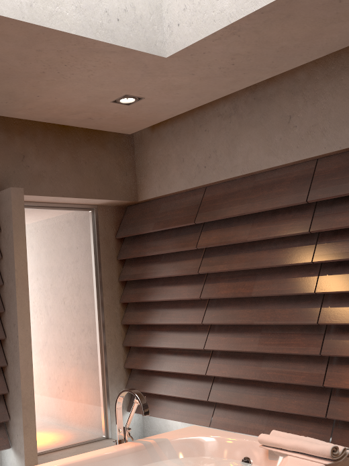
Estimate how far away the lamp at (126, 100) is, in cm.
398.0
